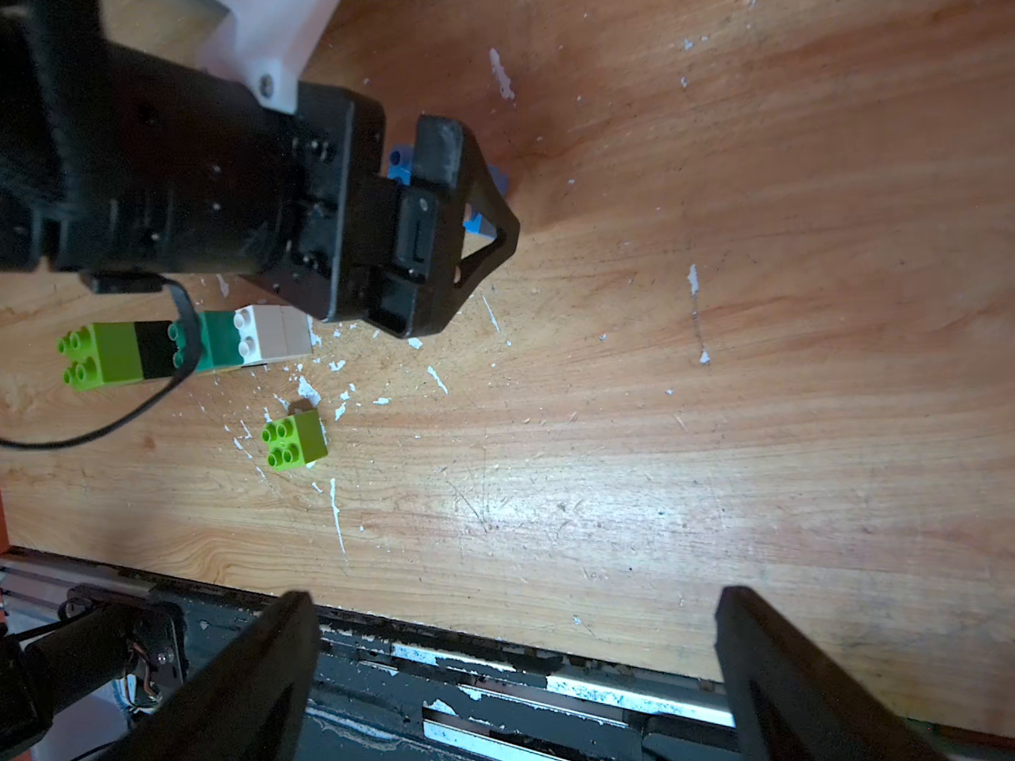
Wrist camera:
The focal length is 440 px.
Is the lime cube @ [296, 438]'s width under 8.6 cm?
Yes
